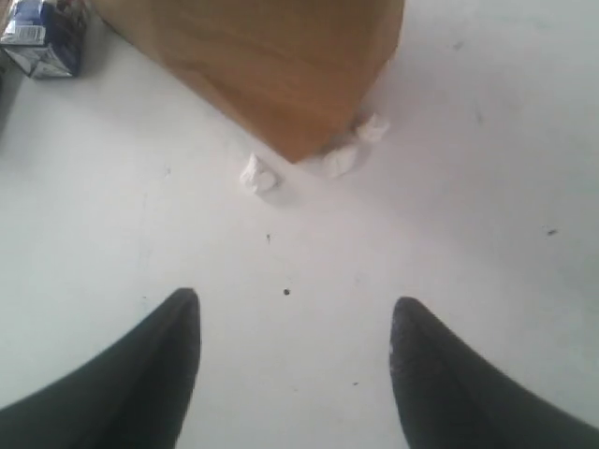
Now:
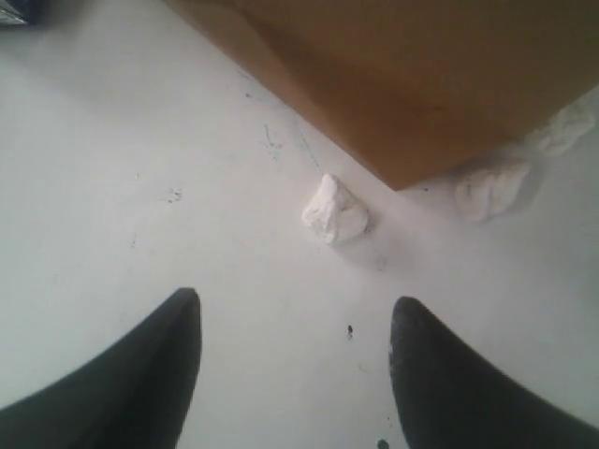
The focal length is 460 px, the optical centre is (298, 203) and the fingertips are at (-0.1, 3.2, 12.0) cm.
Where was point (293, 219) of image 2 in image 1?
[234, 179]
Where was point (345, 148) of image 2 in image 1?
[263, 140]
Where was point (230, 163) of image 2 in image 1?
[196, 150]
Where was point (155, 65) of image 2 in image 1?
[150, 98]
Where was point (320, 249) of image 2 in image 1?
[250, 195]
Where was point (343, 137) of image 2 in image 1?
[260, 134]
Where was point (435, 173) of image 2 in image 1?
[310, 152]
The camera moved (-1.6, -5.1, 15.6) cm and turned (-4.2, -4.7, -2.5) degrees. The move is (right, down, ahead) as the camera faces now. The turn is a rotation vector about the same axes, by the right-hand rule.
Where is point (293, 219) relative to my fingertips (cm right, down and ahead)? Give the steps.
Same point in image 1: (234, 179)
Lens distortion: small
With the camera's turn undone = (234, 179) rotated by (4.2, 4.7, 2.5) degrees = (274, 143)
Parallax in y = 143 - 219 = -76 px
Pixels from centre = 143 - 203 = -60 px
Depth = (focal length * move down - pixels from centre * move ahead) / parallax = (460 * (-5.1) - (-60) * 15.6) / (-76) = (-2346 - (-936)) / (-76) = -1410 / (-76) = 18.6 cm
Right of the camera = (x - centre x) * depth / focal length = (293 - 298) * 18.6 / 460 = -0.2 cm
Down from the camera = (y - centre y) * depth / focal length = (219 - 203) * 18.6 / 460 = 0.6 cm
From the fingertips = (right, down, depth) - fingertips = (-0.2, 0.6, 18.6) - (-0.1, 3.2, 12.0) = (-0.1, -2.6, 6.6) cm
If I closed now, would that point be between the fingertips? no
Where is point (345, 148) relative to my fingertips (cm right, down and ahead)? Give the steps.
Same point in image 1: (263, 140)
Lens distortion: small
With the camera's turn undone = (263, 140) rotated by (4.2, 4.7, 2.5) degrees = (304, 105)
Parallax in y = 105 - 148 = -43 px
Pixels from centre = 105 - 203 = -98 px
Depth = (focal length * move down - pixels from centre * move ahead) / parallax = (460 * (-5.1) - (-98) * 15.6) / (-43) = (-2346 - (-1528.8)) / (-43) = -817.2 / (-43) = 19.0 cm
Right of the camera = (x - centre x) * depth / focal length = (345 - 298) * 19.0 / 460 = 1.9 cm
Down from the camera = (y - centre y) * depth / focal length = (148 - 203) * 19.0 / 460 = -2.3 cm
From the fingertips = (right, down, depth) - fingertips = (1.9, -2.3, 19.0) - (-0.1, 3.2, 12.0) = (2.0, -5.5, 7.0) cm
If I closed now, would that point be between the fingertips? no
